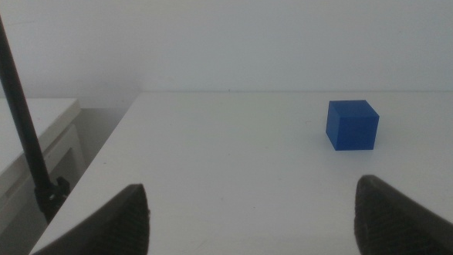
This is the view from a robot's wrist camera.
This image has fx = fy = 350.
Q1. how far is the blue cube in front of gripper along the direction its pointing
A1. 0.311 metres forward.

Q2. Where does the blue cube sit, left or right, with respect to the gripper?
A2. Right, no doubt.

